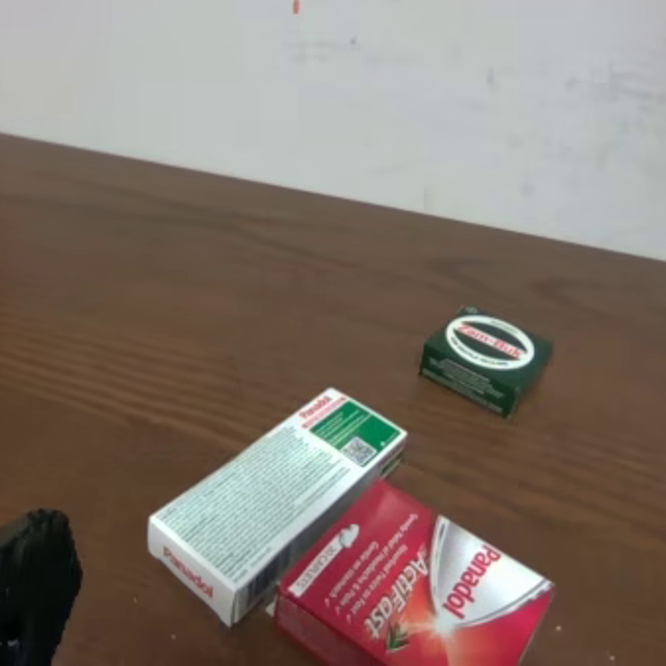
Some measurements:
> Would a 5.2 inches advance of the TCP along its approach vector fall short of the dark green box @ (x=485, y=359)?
yep
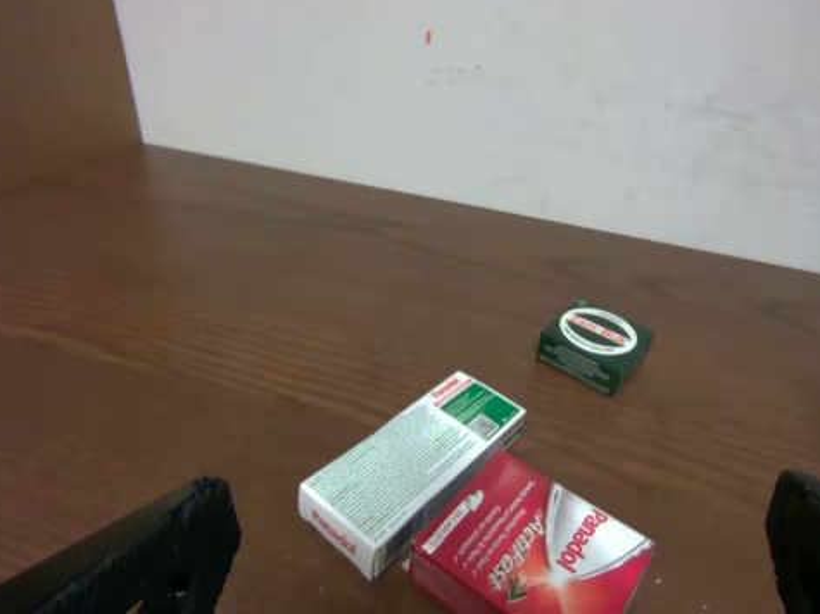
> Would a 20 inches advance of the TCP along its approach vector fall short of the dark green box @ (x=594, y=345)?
nope
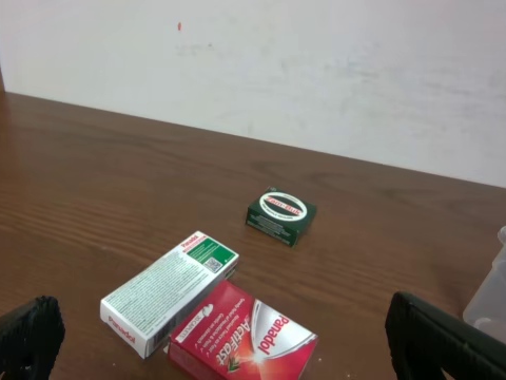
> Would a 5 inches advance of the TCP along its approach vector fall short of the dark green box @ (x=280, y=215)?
yep
